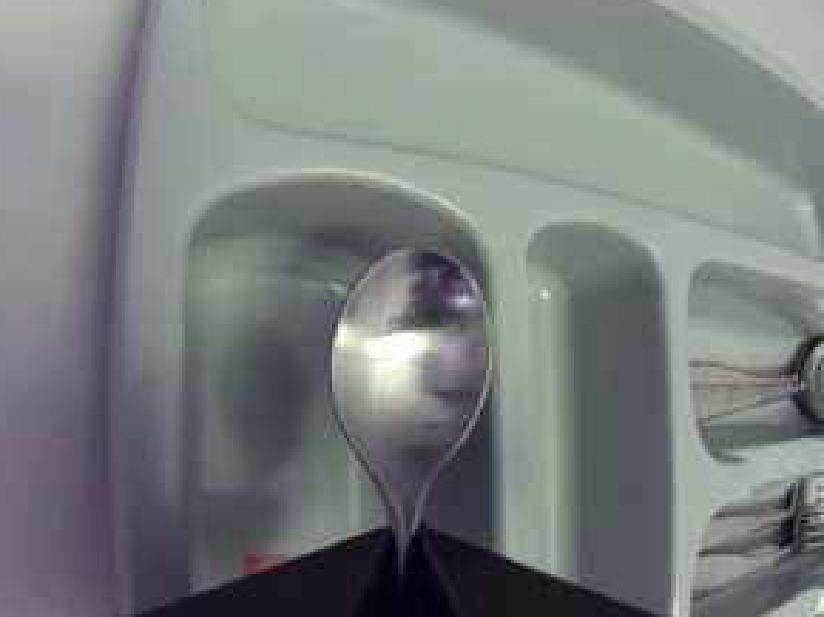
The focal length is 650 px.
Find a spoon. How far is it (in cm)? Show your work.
Pixel: (416, 342)
Endpoints: (410, 251), (410, 535)
Size in the image = 535 - 251 = 284 px
Real size: about 4.7 cm
Depth = focal length * real size / size in the image = 650 * 4.7 / 284 = 10.8 cm
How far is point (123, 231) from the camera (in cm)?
10.0
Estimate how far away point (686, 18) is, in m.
0.172
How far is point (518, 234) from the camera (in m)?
0.129
